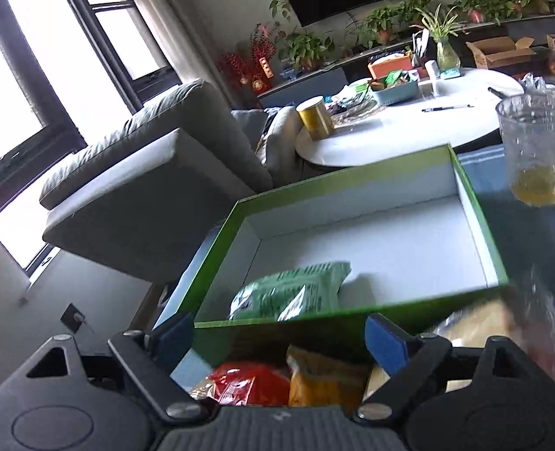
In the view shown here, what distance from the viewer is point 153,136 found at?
623 mm

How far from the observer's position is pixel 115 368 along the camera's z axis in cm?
7.6

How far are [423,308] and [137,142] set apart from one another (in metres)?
0.634

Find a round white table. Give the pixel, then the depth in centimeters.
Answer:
[398, 132], 77.9 centimeters

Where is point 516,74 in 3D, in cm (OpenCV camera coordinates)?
(157.1, -102.1, 153.7)

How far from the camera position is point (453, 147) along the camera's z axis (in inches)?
24.21

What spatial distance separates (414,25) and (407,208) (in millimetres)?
2178

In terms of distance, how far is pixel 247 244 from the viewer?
0.430 metres

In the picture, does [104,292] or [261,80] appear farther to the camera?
[261,80]

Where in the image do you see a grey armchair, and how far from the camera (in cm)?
(154,176), 56.7 cm

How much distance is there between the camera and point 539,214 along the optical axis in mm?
256

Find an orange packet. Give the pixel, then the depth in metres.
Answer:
[320, 377], 0.201 metres

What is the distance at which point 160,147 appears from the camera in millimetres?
561

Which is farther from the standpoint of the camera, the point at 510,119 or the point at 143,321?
the point at 143,321

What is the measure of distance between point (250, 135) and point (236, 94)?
1738 mm

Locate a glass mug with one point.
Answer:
[538,150]

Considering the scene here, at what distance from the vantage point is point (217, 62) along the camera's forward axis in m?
2.321

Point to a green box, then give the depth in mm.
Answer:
(487, 239), 203 mm

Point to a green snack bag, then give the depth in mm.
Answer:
[294,294], 282 mm

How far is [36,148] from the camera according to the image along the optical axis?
110.0cm

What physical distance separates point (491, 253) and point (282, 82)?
8.067ft

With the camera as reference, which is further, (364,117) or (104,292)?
(104,292)

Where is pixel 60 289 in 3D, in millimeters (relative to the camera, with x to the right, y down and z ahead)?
(-826, 233, 1016)
